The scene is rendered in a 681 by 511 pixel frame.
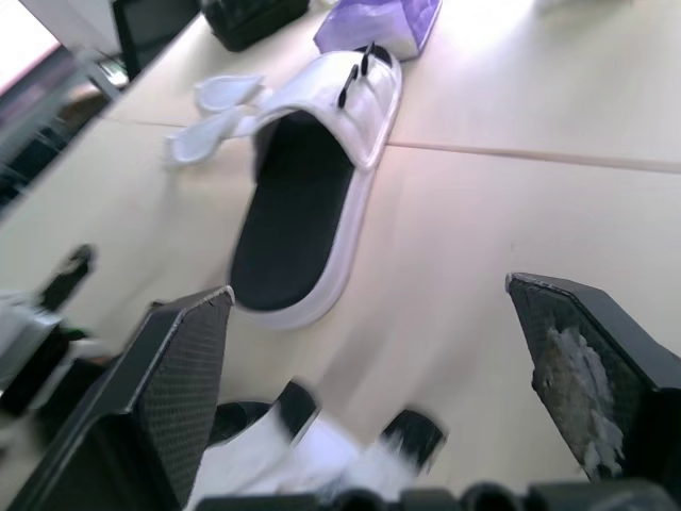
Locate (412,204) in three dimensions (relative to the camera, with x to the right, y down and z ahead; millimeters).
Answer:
(42, -33, 250)

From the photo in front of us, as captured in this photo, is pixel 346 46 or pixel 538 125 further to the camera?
pixel 346 46

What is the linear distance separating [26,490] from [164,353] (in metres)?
0.02

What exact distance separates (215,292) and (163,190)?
0.34 m

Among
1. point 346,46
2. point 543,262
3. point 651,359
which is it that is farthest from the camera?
point 346,46

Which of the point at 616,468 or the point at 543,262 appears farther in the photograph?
the point at 543,262

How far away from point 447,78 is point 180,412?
0.995ft

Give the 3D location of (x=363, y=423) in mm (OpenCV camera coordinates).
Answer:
(9, 76, 191)

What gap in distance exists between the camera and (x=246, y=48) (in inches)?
19.88

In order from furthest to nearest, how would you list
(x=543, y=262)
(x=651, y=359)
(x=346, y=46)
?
(x=346, y=46), (x=543, y=262), (x=651, y=359)

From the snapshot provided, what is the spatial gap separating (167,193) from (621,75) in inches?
14.31

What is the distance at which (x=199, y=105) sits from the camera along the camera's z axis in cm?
40.1

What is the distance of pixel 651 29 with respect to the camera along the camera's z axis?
25.1 centimetres

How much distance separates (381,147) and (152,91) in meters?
0.44

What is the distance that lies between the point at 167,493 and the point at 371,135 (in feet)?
0.80

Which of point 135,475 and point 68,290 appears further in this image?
point 68,290

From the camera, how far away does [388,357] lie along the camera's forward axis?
206 mm

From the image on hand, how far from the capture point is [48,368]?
205 millimetres

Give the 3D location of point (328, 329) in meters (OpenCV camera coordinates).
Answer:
(-0.008, 0.039, 0.230)

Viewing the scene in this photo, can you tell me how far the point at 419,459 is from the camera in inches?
6.61

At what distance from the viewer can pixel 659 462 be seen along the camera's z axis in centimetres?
6.1

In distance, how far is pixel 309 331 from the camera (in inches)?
9.24

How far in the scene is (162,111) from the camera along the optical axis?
1.678 ft
